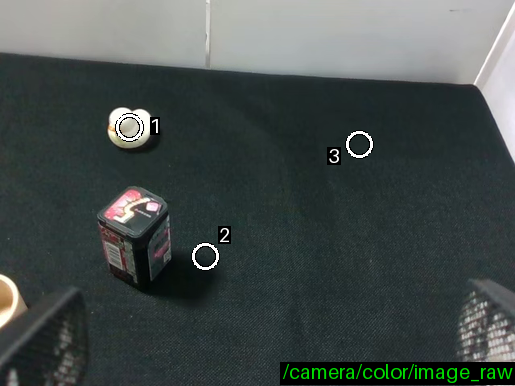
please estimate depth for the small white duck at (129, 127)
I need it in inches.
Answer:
19
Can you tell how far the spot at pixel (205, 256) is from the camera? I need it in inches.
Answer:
17
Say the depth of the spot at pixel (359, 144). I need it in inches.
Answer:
22
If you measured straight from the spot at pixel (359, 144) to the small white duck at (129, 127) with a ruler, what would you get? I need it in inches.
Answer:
12
